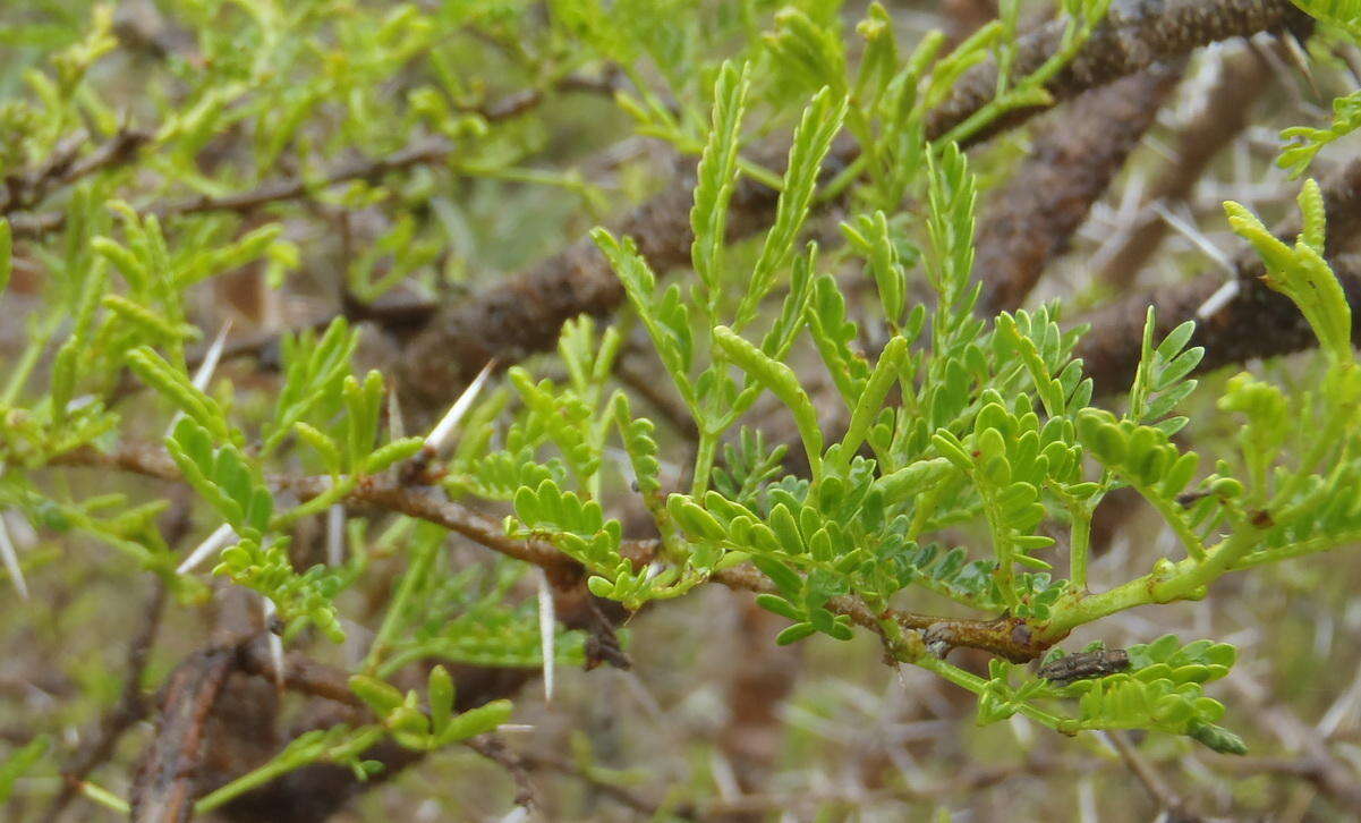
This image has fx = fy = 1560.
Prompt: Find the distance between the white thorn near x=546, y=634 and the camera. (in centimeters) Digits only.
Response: 20.4

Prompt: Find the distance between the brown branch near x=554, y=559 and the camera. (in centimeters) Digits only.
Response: 18.5

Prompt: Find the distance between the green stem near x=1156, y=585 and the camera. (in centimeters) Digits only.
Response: 15.3

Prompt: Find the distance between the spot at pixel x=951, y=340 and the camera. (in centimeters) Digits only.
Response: 17.6

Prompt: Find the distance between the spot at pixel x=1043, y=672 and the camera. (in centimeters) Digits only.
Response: 15.9

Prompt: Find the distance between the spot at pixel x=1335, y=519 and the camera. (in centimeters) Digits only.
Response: 13.9

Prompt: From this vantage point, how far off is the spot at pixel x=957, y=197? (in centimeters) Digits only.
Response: 17.4

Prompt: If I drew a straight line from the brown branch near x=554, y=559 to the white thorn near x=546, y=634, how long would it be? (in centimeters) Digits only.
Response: 2.2

